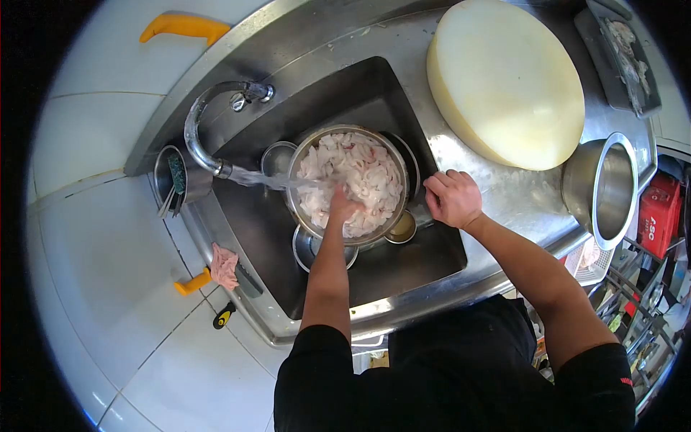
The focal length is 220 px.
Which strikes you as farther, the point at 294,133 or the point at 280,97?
the point at 294,133

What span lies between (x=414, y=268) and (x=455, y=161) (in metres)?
0.342

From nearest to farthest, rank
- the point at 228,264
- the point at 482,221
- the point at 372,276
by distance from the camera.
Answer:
the point at 482,221
the point at 228,264
the point at 372,276

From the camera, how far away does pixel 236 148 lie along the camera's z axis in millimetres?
620

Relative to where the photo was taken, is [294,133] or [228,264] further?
[294,133]

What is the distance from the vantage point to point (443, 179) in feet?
1.286

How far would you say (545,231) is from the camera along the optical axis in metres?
0.426

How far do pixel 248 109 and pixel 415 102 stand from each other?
354mm

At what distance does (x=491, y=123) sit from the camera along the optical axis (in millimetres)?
303

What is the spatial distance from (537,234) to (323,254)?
1.762ft

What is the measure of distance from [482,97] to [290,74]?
1.227 ft

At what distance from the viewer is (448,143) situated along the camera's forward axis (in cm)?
39.6

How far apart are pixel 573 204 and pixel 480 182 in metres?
0.264

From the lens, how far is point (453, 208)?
387mm

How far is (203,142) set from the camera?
417mm

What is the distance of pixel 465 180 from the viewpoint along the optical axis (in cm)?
38.2

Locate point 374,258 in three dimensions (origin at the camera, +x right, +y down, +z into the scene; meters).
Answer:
(0.036, 0.136, 0.767)

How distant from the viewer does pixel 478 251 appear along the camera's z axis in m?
0.463

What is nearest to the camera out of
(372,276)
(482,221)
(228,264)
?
(482,221)

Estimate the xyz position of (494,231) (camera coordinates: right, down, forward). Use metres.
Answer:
(0.225, 0.020, 0.335)

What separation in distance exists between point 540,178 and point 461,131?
0.813 feet

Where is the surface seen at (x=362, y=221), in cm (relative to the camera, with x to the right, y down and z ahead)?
(-0.7, 0.7, 69.1)
